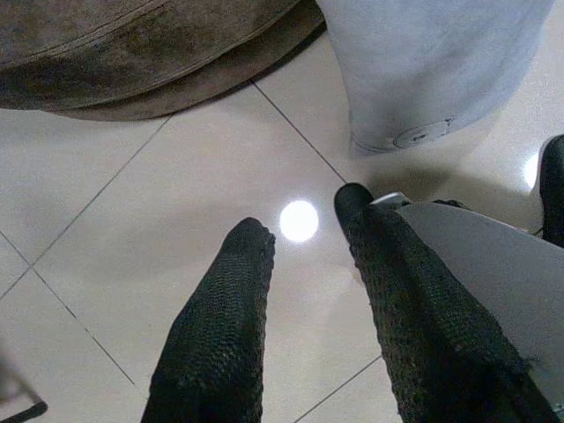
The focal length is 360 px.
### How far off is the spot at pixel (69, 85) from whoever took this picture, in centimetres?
Around 34cm.

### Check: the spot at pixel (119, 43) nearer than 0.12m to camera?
No.

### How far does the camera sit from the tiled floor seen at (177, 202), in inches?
Around 26in.

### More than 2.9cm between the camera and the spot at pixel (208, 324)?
Yes.

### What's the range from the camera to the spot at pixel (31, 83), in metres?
Around 0.32m.

